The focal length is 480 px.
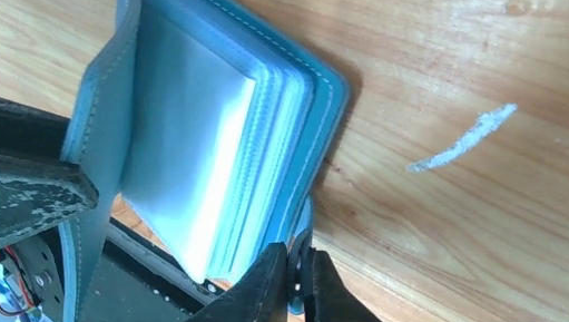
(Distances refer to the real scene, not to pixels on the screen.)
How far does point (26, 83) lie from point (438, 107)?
0.214 metres

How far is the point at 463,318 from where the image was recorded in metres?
0.140

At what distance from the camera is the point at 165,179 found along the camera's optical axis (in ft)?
0.528

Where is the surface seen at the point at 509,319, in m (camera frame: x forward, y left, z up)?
(0.130, -0.065, -0.046)

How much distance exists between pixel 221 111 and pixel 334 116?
0.032m

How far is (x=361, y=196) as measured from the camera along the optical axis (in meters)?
0.147

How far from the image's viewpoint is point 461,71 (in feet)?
0.374

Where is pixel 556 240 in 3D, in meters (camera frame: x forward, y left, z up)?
(0.114, -0.068, -0.020)

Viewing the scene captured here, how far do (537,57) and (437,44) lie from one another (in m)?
0.023

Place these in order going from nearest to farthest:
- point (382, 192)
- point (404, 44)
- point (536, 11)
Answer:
point (536, 11) < point (404, 44) < point (382, 192)

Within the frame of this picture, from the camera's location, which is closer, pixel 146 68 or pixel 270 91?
pixel 270 91

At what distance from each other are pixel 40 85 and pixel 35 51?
0.056 feet

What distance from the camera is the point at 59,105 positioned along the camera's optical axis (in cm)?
23.9

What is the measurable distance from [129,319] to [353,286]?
182mm

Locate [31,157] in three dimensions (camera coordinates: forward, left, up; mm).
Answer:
(112, 57, 1)

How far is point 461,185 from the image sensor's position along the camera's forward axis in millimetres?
125

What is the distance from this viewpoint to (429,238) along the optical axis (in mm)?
137

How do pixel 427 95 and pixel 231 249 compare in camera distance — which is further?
pixel 231 249

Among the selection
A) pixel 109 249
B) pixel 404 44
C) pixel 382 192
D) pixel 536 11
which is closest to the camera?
pixel 536 11

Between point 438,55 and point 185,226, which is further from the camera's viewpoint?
point 185,226

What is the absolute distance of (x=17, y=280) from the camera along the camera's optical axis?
0.370 metres

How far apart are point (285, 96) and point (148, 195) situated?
69 millimetres

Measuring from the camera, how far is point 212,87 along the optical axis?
136 millimetres
